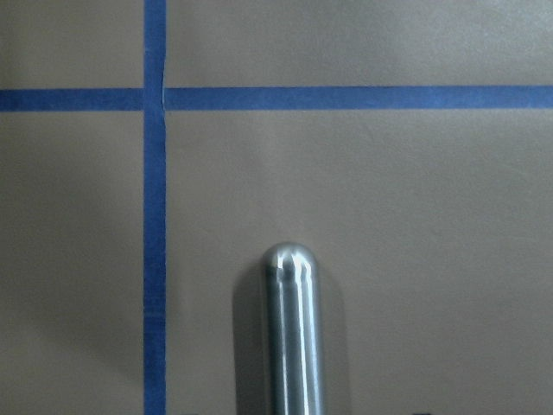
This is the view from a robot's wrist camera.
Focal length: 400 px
Query: Tell me how far into the scene the surface at column 410, row 43 sits, measured from the camera. A rough figure will do.
Result: Approx. 17 centimeters
Query: Tell me how far into the scene the surface at column 81, row 227 sits, measured from the camera. A rough figure will do.
Result: Approx. 17 centimeters
Query: Tell me how far into the scene the surface at column 233, row 197 sits, measured from the camera. A rough figure will do.
Result: Approx. 17 centimeters
Query: Tell me how far into the scene the surface at column 504, row 349 sits, measured from the camera. A rough figure will do.
Result: Approx. 17 centimeters
Query: Tell me how far into the scene the surface at column 501, row 57 sits, measured from the camera. A rough figure will do.
Result: Approx. 17 centimeters
Query: Tell me how far into the scene the surface at column 540, row 213 sits, measured from the camera. A rough figure will do.
Result: Approx. 17 centimeters
Query: How far into the scene is the surface at column 7, row 209, counting from the camera? A rough figure will do.
Result: Approx. 17 centimeters
